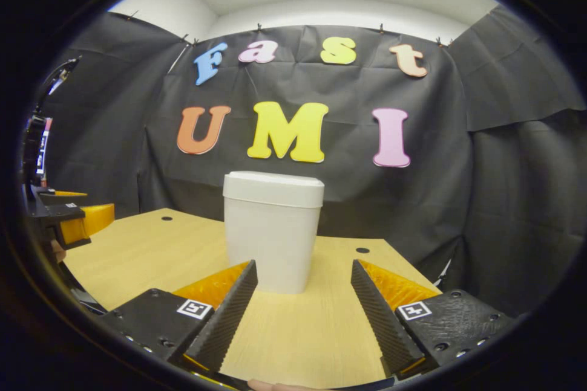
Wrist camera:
The lid is at a depth of 34.1 cm.
The object referred to as the lid is roughly 19.0 cm long.
